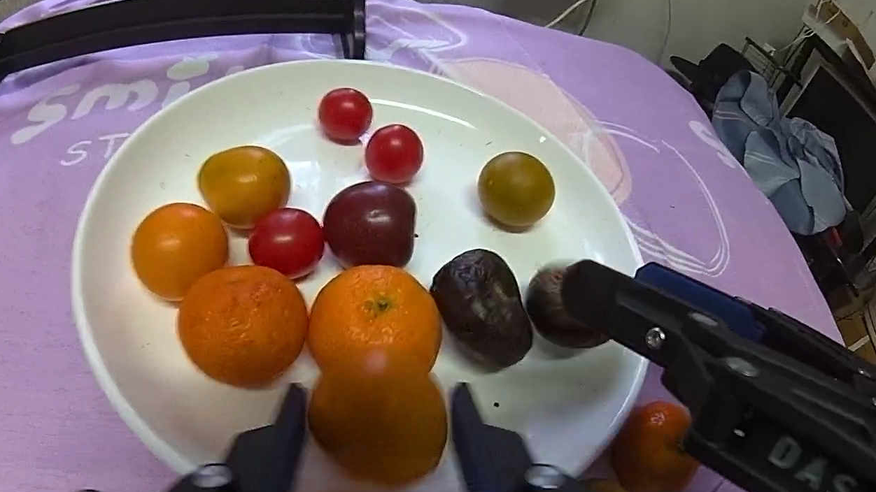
Input: depth of the dark brown fruit near column 474, row 292
I need it in centimeters. Reply in plain English.
Output: Depth: 14.6 cm.
Input: Looking at this photo, what's the depth of the smooth round orange fruit near column 179, row 242? I need it in centimeters. Reply in plain English.
Output: It's 14.0 cm away.
Input: How long does the dark brown fruit near column 474, row 292 measure from end to end? I need it in centimeters. Reply in plain English.
Output: It's 4.4 cm long.
Input: Tell me the distance between the camera and the white oval plate. I need it in centimeters. Reply in plain English.
Output: Looks like 15.6 cm.
